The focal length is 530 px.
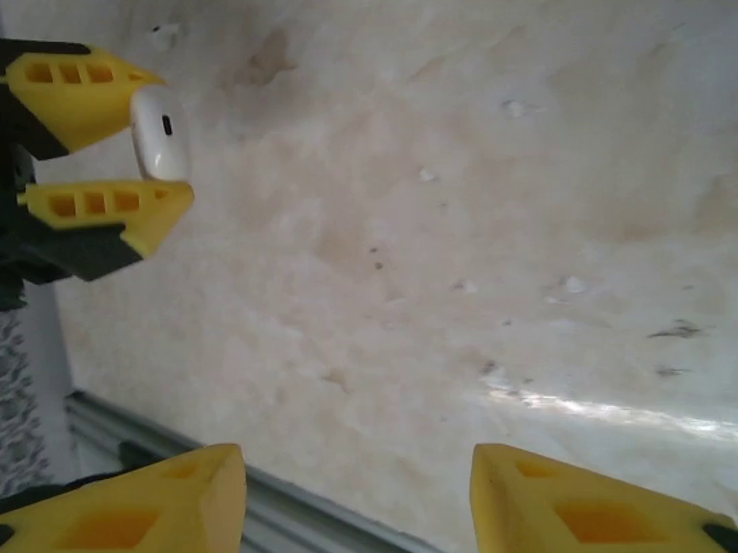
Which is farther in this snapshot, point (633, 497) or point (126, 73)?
point (126, 73)

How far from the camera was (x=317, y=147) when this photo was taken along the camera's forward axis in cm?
29.1

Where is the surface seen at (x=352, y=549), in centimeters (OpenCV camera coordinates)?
(-1.0, 17.4, 33.9)

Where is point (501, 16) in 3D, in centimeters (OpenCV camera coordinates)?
(5.2, -10.2, 20.6)

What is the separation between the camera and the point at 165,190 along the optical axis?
0.737 ft

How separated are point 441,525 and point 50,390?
2.188 ft

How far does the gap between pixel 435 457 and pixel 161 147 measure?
0.650ft

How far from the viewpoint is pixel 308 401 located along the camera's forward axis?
341mm

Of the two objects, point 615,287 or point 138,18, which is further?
point 138,18

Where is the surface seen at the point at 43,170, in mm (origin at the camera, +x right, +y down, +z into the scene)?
(-395, -129, 628)

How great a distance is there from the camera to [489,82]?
215 mm

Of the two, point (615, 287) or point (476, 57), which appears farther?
point (476, 57)

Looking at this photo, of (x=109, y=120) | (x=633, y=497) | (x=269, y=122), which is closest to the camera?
(x=633, y=497)

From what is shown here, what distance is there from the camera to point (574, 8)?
18.8cm

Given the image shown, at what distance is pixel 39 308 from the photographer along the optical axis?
28.50 inches

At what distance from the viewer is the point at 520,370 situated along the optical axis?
23.0 centimetres

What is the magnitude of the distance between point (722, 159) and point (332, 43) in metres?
0.184

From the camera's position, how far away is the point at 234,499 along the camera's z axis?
0.086 metres

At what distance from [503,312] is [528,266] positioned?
0.024 m

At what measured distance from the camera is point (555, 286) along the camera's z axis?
0.213 metres

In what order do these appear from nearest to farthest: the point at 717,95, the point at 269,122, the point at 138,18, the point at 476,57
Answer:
1. the point at 717,95
2. the point at 476,57
3. the point at 269,122
4. the point at 138,18

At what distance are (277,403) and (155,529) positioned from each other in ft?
1.014
